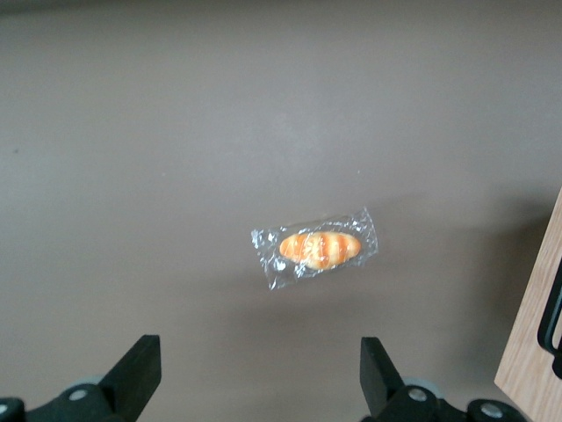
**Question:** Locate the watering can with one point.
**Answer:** I can't answer that: there isn't a watering can in the photo.

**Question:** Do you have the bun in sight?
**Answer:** yes

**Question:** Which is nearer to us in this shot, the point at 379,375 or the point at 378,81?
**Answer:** Pretty sure it's the point at 379,375.

